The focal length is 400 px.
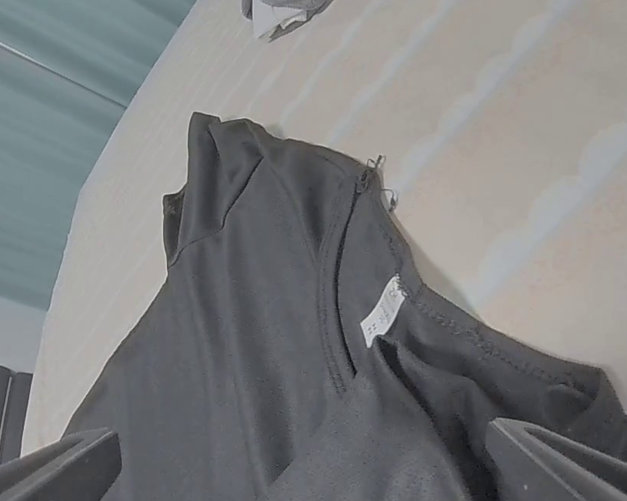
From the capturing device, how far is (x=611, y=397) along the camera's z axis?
0.329 ft

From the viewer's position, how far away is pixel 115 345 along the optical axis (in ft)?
1.539

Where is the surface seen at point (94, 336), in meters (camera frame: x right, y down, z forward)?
(-0.339, 0.137, 0.561)

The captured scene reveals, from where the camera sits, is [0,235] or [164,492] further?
[0,235]

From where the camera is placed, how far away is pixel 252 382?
0.739 feet

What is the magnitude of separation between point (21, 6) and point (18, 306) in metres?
1.885

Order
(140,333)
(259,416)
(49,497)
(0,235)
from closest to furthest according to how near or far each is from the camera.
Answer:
(49,497)
(259,416)
(140,333)
(0,235)

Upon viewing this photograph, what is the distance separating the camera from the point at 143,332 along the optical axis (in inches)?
15.27

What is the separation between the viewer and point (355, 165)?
0.230 metres

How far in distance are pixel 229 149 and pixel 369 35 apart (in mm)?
151

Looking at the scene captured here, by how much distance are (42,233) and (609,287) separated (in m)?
2.400

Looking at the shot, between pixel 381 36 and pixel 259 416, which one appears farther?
pixel 381 36

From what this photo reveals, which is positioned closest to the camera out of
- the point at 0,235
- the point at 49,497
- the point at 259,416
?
the point at 49,497

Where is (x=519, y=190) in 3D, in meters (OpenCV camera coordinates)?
(0.087, -0.024, 0.156)

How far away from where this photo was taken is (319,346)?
0.203m

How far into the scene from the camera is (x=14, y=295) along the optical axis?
2168 millimetres

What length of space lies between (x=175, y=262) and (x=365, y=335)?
24.4 centimetres

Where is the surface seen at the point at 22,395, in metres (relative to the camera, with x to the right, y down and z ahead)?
(-1.606, 0.825, 1.826)

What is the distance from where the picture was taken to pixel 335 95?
0.935ft

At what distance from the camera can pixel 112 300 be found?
0.537 metres

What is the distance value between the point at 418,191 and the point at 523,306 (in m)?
0.081

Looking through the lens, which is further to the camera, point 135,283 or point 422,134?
point 135,283

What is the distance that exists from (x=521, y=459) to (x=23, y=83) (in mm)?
1935
